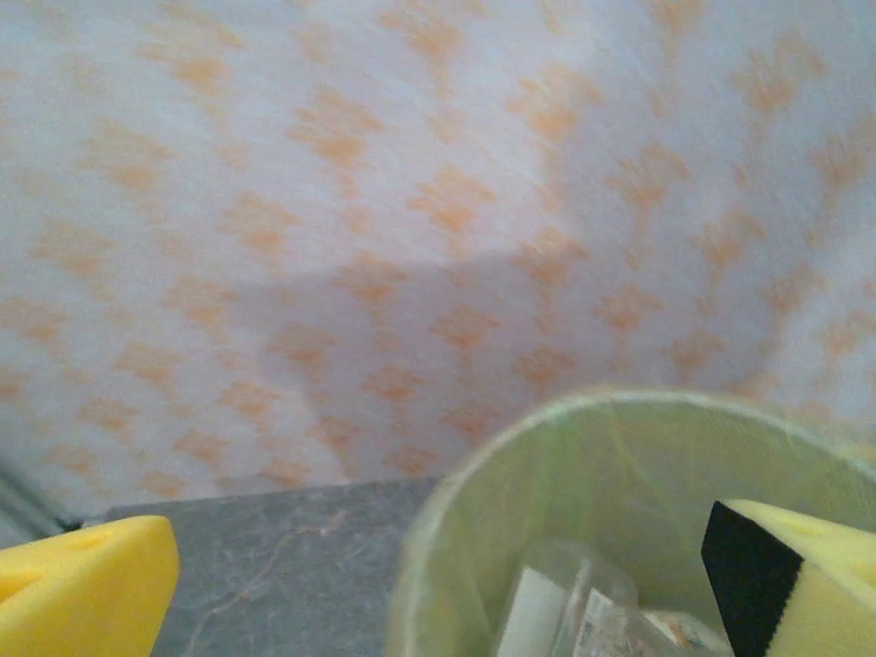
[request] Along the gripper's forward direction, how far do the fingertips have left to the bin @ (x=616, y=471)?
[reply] 207 millimetres in the pointing direction.
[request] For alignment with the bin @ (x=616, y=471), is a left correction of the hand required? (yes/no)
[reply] no
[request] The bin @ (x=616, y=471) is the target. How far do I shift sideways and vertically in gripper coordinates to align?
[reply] You'd move 116 millimetres to the right and 164 millimetres down.
